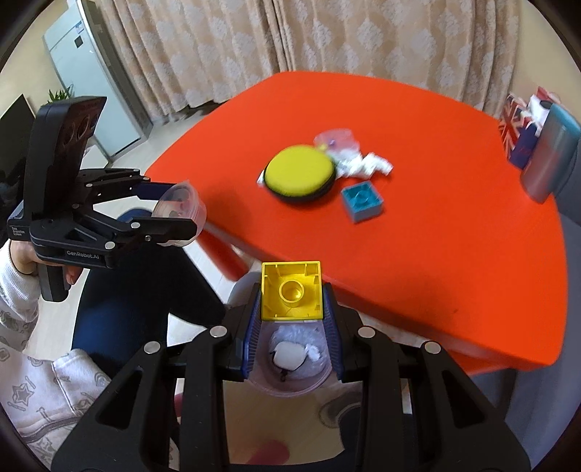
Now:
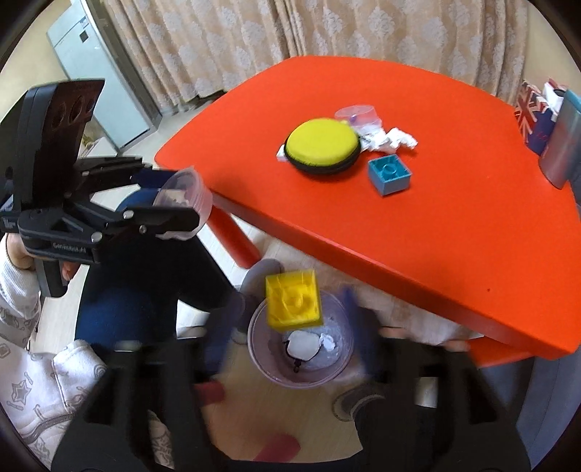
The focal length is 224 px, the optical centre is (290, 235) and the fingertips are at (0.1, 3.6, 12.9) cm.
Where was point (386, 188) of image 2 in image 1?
[357, 216]
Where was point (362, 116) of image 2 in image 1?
[340, 141]
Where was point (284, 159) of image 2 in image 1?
[263, 187]
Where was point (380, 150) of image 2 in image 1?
[356, 176]
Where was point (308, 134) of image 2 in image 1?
[285, 163]
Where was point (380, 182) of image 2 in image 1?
[351, 211]
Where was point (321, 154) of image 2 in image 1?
[297, 184]
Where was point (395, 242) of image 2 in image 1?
[366, 267]
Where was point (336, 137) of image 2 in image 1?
[312, 166]
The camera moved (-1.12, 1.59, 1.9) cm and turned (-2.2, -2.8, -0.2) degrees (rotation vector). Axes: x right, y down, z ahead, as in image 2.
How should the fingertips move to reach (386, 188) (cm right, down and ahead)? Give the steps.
In image 1: (357, 216)
Lens distortion: too large to triangulate
Estimated depth ≈ 18.7 cm
Right of the camera ≈ 8.7 cm
Down from the camera ≈ -4.2 cm
From the fingertips = (right, down, depth) − fingertips = (8.7, -4.2, 18.7) − (0.1, 3.6, 12.9) = (8.6, -7.8, 5.8) cm
Between the fingers? no
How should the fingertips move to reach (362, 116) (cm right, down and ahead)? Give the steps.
In image 1: (340, 141)
Lens distortion: too large to triangulate
Estimated depth ≈ 22.4 cm
Right of the camera ≈ 8.3 cm
Down from the camera ≈ -13.8 cm
From the fingertips = (right, down, depth) − fingertips = (8.3, -13.8, 22.4) − (0.1, 3.6, 12.9) = (8.2, -17.4, 9.5) cm
Between the fingers? no
